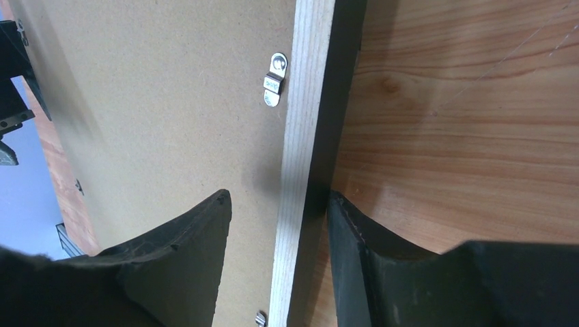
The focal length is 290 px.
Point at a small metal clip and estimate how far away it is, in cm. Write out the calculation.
Pixel: (278, 65)
Edges: (268, 105), (280, 53)
Apparent size = √((280 − 268)² + (105 − 53)²) = 53 px
Actual size ≈ 2.6 cm
Depth = focal length × actual size ÷ apparent size = 290 × 2.6 ÷ 53 = 14.2 cm
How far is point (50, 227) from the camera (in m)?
0.824
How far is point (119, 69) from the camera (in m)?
0.235
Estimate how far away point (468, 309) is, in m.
0.032
